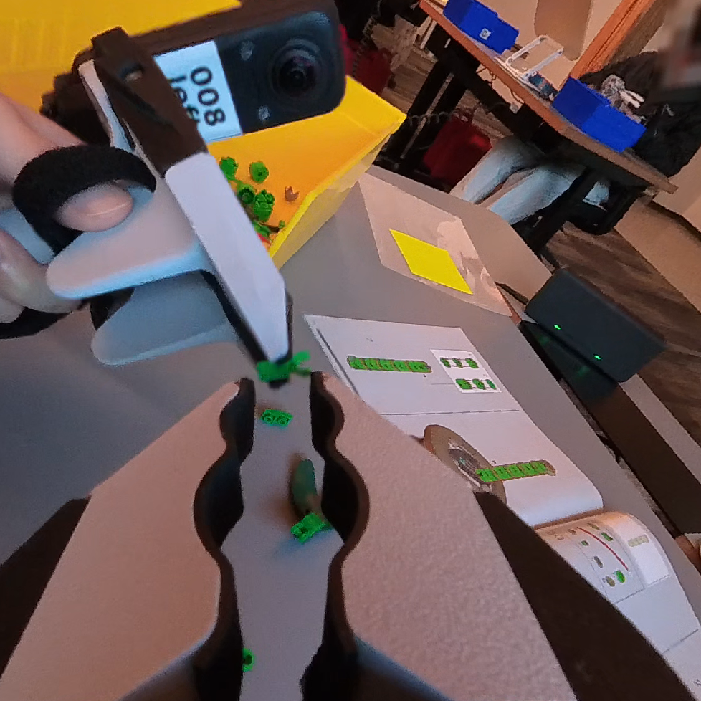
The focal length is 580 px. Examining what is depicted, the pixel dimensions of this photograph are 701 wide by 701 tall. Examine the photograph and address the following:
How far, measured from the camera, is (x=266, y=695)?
0.665 ft

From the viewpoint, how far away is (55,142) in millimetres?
194

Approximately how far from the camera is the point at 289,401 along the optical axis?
0.34m

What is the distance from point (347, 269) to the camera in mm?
515

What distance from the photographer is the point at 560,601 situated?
0.248 ft

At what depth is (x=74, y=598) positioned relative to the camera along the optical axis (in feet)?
0.23

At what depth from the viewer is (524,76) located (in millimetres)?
2506

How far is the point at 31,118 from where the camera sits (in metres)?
0.19

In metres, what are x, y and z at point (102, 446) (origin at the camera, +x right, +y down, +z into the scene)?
(-0.115, 0.046, 0.249)

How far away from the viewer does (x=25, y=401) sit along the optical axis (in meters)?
0.25
